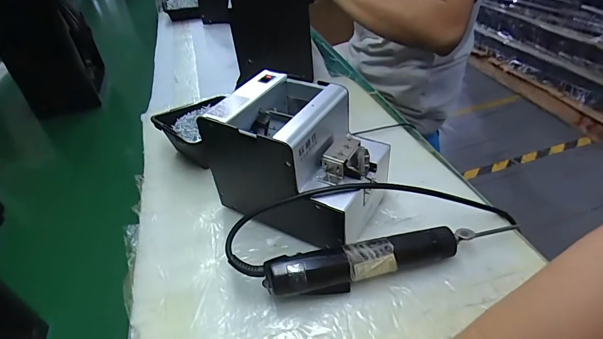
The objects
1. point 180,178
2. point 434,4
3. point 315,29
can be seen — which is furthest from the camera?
point 315,29

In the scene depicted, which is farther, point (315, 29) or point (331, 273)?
point (315, 29)

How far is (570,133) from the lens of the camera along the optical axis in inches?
67.46

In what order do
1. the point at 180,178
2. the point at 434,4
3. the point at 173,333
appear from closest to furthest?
1. the point at 173,333
2. the point at 180,178
3. the point at 434,4

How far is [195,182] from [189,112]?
132 millimetres

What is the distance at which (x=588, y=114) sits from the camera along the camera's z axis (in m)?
1.67

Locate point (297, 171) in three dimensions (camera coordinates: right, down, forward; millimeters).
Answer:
(-4, 2, 379)

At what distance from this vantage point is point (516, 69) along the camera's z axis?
78.12 inches

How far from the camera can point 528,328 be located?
0.16 meters

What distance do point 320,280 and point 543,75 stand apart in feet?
6.47

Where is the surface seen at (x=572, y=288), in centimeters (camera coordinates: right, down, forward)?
(11.7, 5.1, 16.0)

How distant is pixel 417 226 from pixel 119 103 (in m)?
0.78

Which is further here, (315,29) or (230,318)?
(315,29)

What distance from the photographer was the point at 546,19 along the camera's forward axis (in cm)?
166.5

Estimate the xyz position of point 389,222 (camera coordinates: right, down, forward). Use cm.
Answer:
(10.8, 6.5, 45.0)

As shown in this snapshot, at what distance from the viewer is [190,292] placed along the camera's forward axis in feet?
1.30

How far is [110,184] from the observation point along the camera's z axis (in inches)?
37.76

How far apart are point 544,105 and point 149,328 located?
212.1cm

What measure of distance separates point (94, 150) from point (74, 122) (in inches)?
3.28

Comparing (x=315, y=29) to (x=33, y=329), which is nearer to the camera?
(x=33, y=329)

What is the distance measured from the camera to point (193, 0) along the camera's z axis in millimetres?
1218

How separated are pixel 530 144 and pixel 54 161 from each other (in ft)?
6.06

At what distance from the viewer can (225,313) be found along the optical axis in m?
0.37
